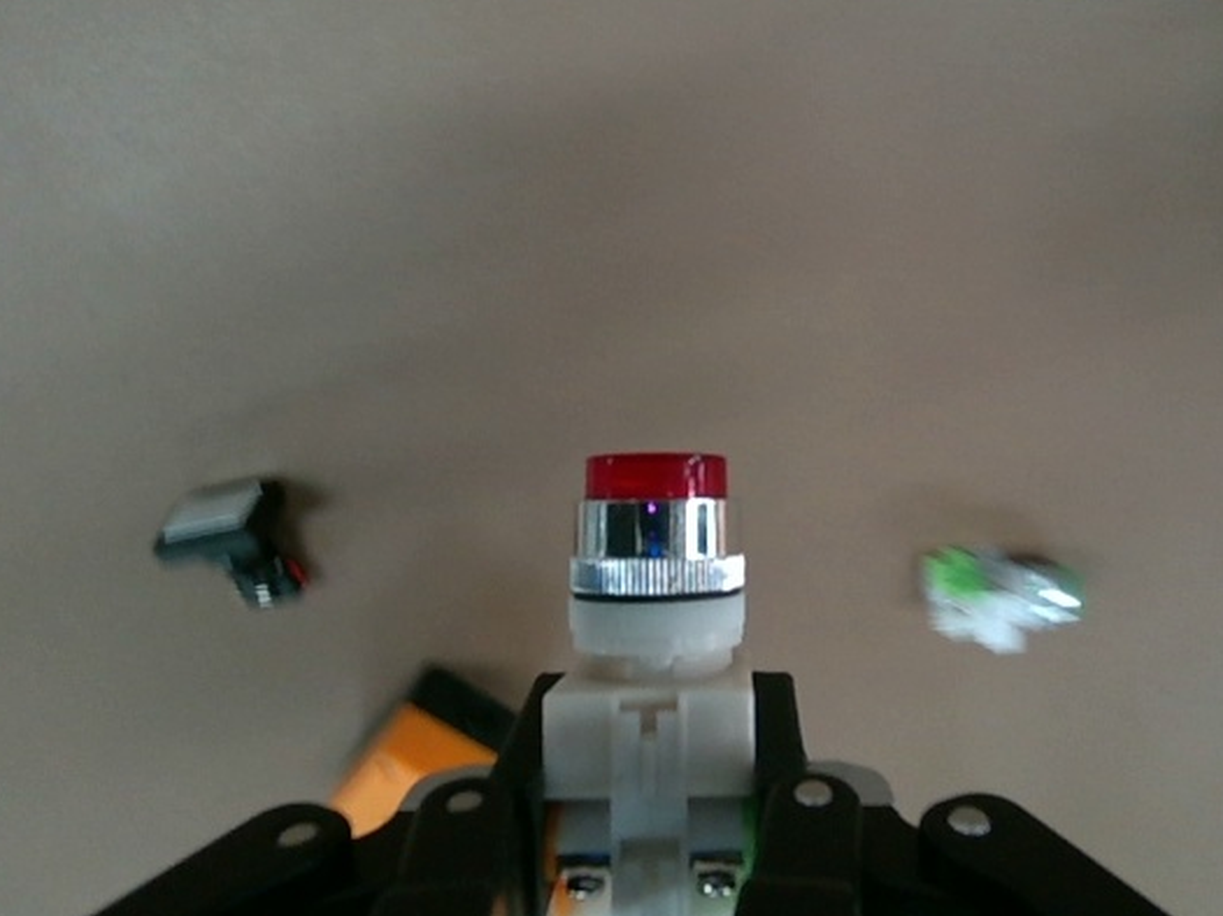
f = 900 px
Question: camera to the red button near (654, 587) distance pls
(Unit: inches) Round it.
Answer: 5 in.

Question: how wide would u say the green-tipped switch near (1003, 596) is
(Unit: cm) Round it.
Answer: 5 cm.

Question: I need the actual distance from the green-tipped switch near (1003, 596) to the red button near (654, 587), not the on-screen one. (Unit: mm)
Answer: 294 mm.

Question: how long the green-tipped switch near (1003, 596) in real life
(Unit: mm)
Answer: 70 mm.

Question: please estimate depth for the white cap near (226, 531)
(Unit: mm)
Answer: 392 mm.

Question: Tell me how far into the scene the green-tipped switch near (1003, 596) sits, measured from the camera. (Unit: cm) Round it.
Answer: 39 cm.

